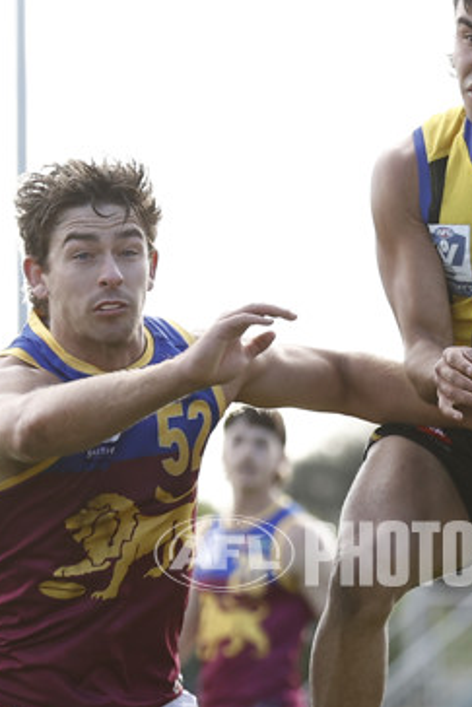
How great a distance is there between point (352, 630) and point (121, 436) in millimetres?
1182

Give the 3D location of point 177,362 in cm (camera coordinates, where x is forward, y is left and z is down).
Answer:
(979, 12, 2)

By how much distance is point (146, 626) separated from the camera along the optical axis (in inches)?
435

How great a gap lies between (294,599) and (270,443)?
168 centimetres

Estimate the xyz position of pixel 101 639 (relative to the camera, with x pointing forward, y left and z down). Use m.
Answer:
(10.91, 0.31, 0.66)

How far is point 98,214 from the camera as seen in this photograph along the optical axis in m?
10.7

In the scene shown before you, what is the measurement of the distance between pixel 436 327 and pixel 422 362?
8.6 inches

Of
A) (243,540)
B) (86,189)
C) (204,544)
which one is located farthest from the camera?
(243,540)

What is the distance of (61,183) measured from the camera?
10.8 m

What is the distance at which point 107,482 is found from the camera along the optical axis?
1086cm

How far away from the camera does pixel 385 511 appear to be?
38.0 ft

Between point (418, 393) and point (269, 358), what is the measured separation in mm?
386

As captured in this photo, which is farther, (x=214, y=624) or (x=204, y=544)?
(x=214, y=624)

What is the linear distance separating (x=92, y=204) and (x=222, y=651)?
1004 cm

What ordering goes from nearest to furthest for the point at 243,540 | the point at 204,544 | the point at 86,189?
the point at 86,189 → the point at 204,544 → the point at 243,540

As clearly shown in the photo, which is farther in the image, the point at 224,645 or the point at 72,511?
the point at 224,645

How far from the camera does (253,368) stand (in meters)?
11.3

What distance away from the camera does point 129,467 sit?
429 inches

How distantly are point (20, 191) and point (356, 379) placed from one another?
1230 millimetres

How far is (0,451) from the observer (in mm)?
10389

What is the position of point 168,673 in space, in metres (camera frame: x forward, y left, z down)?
(11.17, 0.16, 0.76)

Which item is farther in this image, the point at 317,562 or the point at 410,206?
the point at 317,562

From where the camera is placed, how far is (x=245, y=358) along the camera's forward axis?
10182 mm
